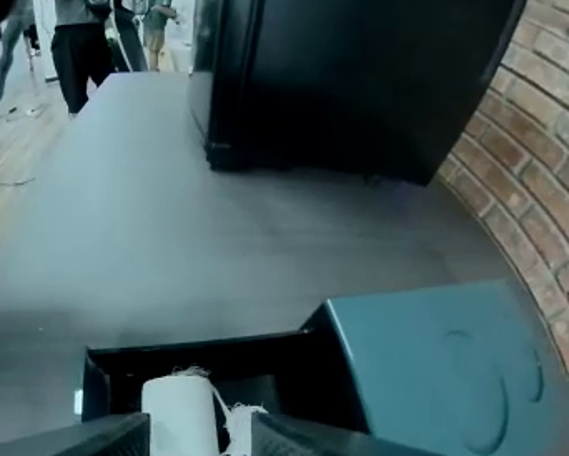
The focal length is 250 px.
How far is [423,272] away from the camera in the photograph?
31.8 cm

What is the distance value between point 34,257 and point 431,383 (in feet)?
1.030

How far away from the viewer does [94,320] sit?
0.138m

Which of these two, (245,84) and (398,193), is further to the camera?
(398,193)

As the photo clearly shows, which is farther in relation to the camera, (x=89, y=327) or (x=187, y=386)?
(x=89, y=327)

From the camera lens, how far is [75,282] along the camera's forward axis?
0.502 ft

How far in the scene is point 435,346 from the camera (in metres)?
0.141

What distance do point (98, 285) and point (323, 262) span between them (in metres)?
0.214

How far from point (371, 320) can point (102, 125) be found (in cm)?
47.4

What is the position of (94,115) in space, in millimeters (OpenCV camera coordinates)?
(-333, -235, 382)

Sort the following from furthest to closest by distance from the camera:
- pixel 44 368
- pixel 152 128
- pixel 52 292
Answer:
pixel 152 128 → pixel 52 292 → pixel 44 368

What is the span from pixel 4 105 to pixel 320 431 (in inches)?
146.70

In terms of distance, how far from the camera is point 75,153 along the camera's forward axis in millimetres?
281

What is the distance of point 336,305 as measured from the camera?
0.136 meters

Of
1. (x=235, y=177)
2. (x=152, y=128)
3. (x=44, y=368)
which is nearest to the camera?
(x=44, y=368)

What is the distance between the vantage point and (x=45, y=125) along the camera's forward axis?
149.6 cm

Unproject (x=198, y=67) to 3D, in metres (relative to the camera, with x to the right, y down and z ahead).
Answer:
(-0.110, -0.244, 0.346)

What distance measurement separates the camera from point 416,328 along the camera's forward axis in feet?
0.479

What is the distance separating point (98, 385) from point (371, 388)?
0.142 metres

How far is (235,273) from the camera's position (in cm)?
21.6

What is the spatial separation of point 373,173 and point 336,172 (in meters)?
0.058

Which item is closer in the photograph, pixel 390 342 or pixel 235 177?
pixel 390 342

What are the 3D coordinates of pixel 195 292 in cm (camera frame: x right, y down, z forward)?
(-7.0, 5.0, 18.8)
